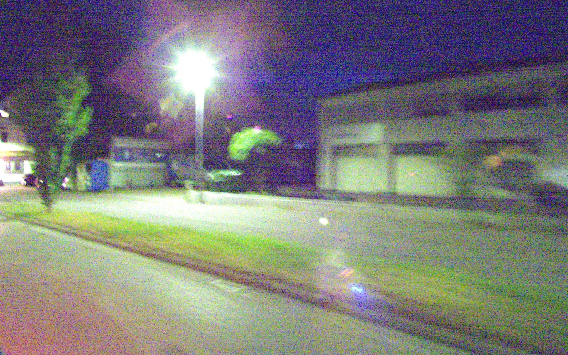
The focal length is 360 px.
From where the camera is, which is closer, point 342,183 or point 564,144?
point 564,144

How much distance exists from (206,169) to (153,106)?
72.8 ft

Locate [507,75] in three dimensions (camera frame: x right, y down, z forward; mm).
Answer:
(10466, -4658, 17139)

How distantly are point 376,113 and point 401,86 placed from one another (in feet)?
7.11

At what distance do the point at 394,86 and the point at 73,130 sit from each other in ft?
52.6

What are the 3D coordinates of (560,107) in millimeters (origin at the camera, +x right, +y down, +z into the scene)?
(11931, -2964, 16003)

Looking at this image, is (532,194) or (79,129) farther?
(532,194)

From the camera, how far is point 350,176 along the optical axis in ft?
74.6

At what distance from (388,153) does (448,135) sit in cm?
330

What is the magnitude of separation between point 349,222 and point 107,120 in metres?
26.4

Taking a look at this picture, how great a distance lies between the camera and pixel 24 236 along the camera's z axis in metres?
8.63

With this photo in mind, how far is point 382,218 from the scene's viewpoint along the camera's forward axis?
34.3ft

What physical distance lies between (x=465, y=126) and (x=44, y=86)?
61.3ft

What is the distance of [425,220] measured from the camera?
33.2ft

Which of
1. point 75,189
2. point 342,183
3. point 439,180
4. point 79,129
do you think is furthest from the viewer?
point 75,189

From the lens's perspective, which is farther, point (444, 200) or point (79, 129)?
point (444, 200)

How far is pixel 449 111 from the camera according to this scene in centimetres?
2317

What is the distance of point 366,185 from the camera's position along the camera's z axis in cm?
2211

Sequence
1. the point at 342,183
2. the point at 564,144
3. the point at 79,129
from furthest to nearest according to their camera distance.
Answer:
the point at 342,183
the point at 564,144
the point at 79,129

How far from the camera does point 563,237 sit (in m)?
7.72

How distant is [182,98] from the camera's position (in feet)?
133

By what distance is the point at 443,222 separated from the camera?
31.7 feet

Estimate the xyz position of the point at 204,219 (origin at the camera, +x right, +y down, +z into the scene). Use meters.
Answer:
(-2.48, 1.27, 11.02)
